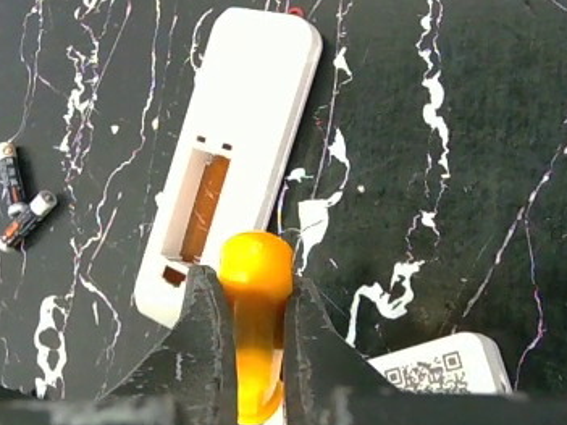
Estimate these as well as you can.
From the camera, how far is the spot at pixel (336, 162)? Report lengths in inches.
9.5 inches

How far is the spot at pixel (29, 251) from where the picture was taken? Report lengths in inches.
13.1 inches

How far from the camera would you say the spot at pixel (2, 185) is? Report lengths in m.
0.352 meters

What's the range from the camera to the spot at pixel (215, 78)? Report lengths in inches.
10.0 inches

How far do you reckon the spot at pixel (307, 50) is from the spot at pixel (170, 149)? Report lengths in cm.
8.4 centimeters

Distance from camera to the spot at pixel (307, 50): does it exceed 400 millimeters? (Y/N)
N

